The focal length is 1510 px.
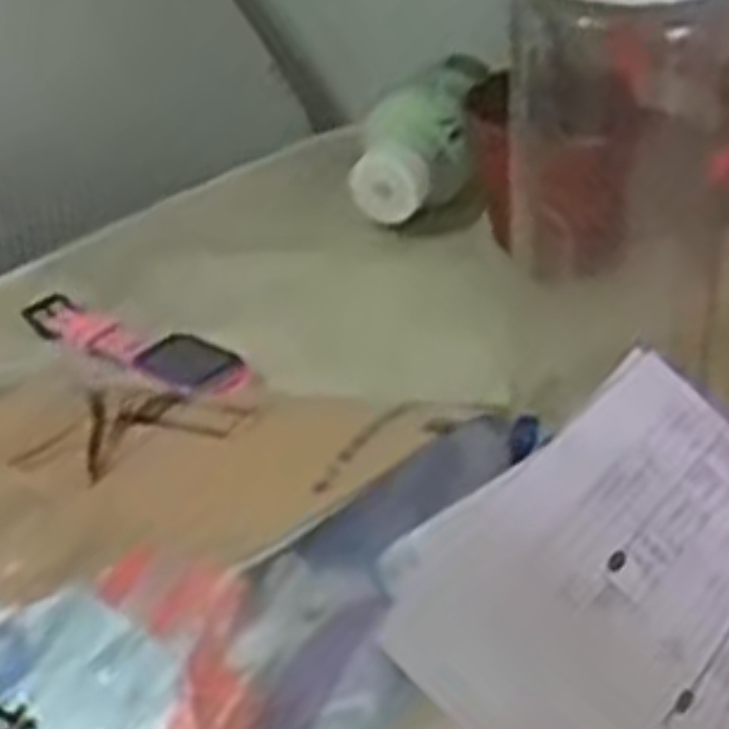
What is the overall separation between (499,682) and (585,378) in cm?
24.6

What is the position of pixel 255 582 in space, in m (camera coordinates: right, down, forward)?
(-0.031, 0.062, 0.428)

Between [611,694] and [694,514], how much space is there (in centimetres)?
9.0

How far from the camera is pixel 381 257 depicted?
0.775m

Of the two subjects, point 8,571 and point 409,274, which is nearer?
point 8,571

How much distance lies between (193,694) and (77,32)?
28.22 inches

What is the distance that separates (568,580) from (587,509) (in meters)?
0.032

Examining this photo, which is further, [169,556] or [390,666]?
[169,556]

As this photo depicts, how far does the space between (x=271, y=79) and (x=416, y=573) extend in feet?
2.287

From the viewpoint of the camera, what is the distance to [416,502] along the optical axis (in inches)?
17.47

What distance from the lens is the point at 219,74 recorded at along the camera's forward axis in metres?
1.055

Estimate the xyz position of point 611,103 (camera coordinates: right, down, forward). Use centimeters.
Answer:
(9.7, -10.2, 59.9)

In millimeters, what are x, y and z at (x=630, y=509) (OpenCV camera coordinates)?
(84, 46, 473)

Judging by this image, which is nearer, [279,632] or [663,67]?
[279,632]

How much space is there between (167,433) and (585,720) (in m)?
0.163

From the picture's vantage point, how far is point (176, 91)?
1062 mm

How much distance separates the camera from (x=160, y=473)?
18.61 inches

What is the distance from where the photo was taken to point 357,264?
2.532 feet

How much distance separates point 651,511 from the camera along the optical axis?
48.0 cm

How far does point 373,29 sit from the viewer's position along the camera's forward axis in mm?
1149

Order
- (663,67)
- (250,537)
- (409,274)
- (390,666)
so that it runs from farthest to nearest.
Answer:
1. (409,274)
2. (663,67)
3. (250,537)
4. (390,666)

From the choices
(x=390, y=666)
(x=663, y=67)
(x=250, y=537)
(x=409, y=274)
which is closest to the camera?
(x=390, y=666)

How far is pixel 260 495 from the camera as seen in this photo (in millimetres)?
449
